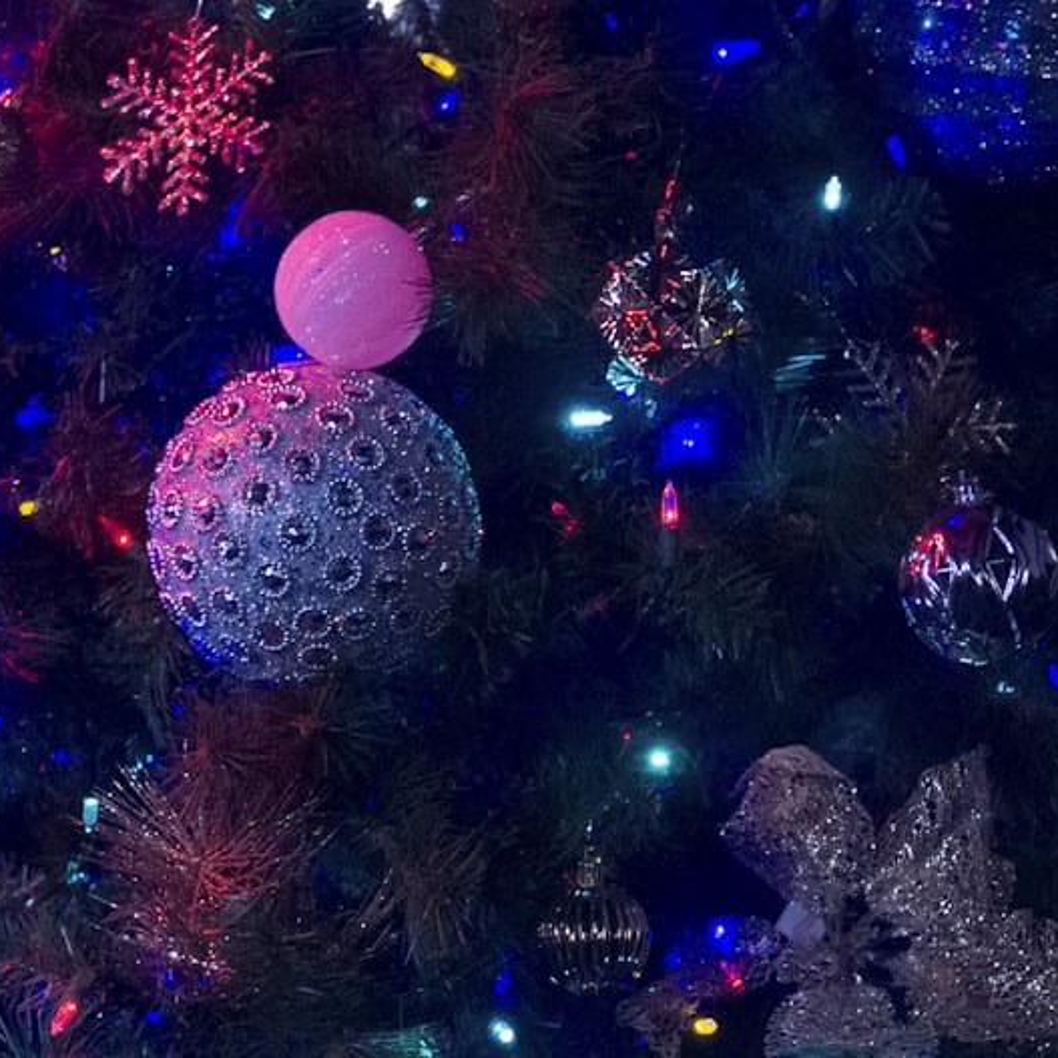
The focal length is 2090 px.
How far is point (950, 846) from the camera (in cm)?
96.8
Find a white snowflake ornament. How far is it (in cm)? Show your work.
Pixel: (187, 117)
Edge pixels: (127, 193), (245, 41)
Size in pixels = √((245 − 127)² + (193 − 41)²) = 192 px
Actual size ≈ 9.3 cm
Depth = focal length × actual size ÷ size in pixels = 2090 × 9.3 ÷ 192 = 101.2 cm
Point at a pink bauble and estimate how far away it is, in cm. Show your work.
Pixel: (354, 290)
Edge pixels: (344, 213), (362, 370)
Size in pixels = √((362 − 344)² + (370 − 213)²) = 158 px
Actual size ≈ 7.2 cm
Depth = focal length × actual size ÷ size in pixels = 2090 × 7.2 ÷ 158 = 95.2 cm
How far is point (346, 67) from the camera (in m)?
1.04
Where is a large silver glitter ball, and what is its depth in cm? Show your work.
Pixel: (312, 522)
Edge pixels: (151, 567), (468, 482)
Size in pixels = √((468 − 151)² + (567 − 482)²) = 328 px
Actual size ≈ 14.7 cm
Depth = focal length × actual size ÷ size in pixels = 2090 × 14.7 ÷ 328 = 93.7 cm
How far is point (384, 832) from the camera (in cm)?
96.6
